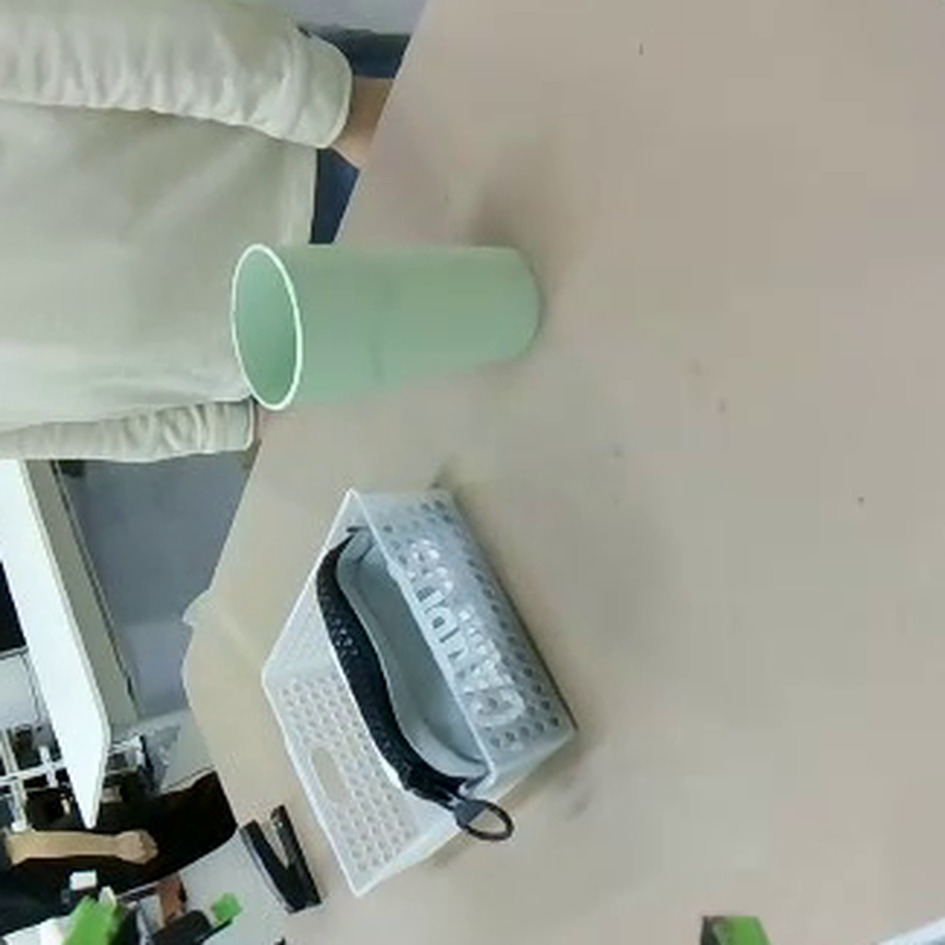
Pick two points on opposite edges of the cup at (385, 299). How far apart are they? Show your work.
Actual size ≈ 6.8 cm
Endpoints: (385, 248), (385, 385)
Apparent size = 385 - 248 = 137 px
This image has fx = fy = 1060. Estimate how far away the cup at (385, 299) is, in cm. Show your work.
Depth = focal length × actual size / apparent size = 1060 × 6.8 / 137 = 52.6 cm
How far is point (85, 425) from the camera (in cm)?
90.0
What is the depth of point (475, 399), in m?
0.623
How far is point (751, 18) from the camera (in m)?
0.381
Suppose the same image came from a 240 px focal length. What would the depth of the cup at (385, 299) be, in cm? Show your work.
Depth = focal length × actual size / apparent size = 240 × 6.8 / 137 = 11.9 cm
